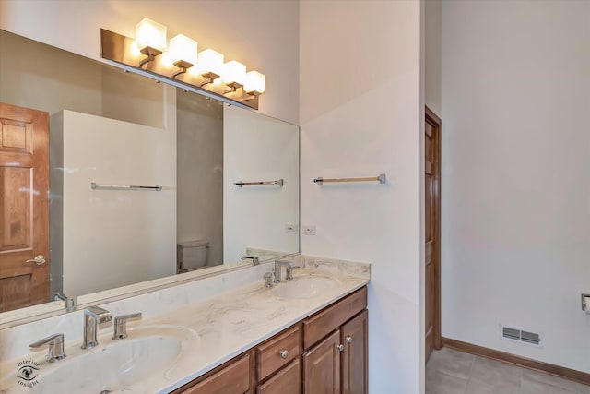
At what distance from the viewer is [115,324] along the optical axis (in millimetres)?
1109

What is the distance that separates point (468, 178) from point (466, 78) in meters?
0.88

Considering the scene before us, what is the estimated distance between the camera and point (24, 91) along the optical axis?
3.64ft

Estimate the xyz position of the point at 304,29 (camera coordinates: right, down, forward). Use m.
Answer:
(0.07, -1.26, 2.30)

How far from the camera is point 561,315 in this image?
2.32 meters

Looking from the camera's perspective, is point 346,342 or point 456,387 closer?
point 346,342

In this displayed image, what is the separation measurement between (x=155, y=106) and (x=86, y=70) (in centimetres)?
32

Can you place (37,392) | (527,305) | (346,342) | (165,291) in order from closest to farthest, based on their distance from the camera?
(37,392)
(165,291)
(346,342)
(527,305)

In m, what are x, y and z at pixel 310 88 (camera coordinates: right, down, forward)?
(0.11, -0.80, 2.26)

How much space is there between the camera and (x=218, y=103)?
70.4 inches

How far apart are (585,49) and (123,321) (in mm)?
3322

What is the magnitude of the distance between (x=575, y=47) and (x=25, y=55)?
3310mm

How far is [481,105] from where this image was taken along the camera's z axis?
2635 mm

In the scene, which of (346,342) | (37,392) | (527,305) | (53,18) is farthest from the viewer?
(527,305)

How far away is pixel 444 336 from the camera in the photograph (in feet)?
9.23

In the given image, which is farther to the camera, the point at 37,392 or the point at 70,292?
the point at 70,292

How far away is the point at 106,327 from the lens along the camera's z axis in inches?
42.2

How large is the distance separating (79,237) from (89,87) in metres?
0.63

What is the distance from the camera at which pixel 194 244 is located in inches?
67.4

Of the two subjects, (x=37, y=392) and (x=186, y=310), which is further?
(x=186, y=310)

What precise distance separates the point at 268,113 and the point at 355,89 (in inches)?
23.5

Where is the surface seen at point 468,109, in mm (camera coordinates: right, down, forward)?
(1524, -768, 2689)

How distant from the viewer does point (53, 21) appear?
1.10 m
